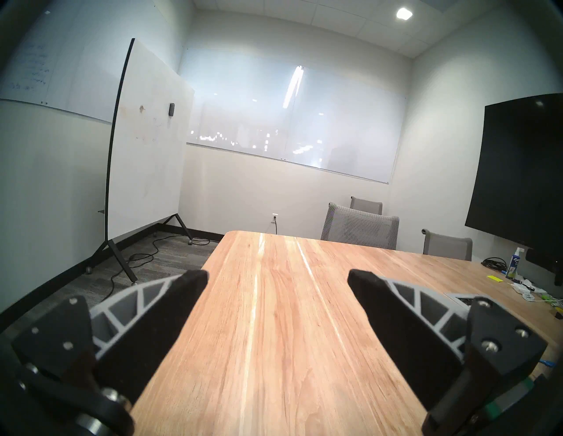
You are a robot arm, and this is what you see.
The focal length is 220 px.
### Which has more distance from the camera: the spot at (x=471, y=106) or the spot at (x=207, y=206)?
My answer is the spot at (x=207, y=206).

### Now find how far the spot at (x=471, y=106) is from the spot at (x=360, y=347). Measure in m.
Around 2.39 metres.

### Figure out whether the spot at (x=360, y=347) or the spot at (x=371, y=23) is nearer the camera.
The spot at (x=360, y=347), by the look of it.

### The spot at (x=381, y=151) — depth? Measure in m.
2.84 metres.

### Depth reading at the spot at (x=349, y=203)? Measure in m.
I'd estimate 2.94 metres.

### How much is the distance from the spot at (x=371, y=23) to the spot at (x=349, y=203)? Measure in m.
Around 2.30 metres.

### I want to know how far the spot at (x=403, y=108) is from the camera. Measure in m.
Around 2.74 metres.

